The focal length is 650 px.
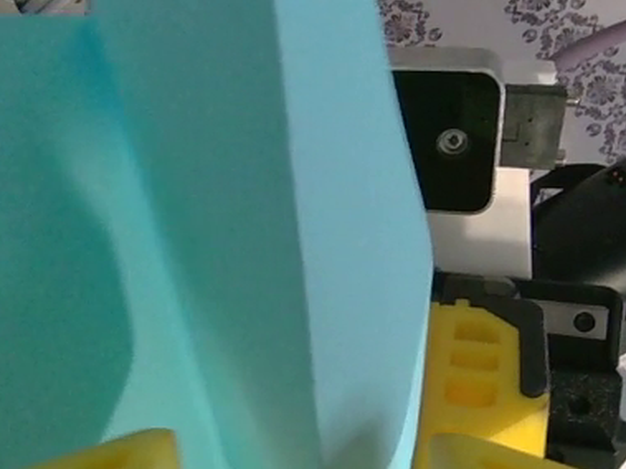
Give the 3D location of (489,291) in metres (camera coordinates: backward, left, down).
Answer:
(-0.177, -0.048, 0.015)

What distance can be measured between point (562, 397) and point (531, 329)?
4.1cm

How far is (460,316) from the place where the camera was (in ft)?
0.540

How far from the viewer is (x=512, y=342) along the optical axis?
155 millimetres

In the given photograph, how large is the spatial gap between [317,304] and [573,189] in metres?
0.196

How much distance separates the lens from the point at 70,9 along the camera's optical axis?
2.626 ft

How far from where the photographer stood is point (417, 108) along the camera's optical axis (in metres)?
0.179

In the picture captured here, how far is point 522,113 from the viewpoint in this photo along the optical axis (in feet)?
0.575

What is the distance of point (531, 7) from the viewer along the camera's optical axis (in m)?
0.670

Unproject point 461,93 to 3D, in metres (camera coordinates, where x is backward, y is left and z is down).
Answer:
(-0.174, -0.040, -0.038)

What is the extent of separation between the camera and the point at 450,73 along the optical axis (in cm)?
17.3

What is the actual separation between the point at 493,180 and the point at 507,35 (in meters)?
0.553

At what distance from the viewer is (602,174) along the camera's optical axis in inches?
10.26

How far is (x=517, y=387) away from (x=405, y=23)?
0.624 meters

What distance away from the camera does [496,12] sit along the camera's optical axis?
26.75 inches

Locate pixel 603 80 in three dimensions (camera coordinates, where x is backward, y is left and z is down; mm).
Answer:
(-650, -290, -154)
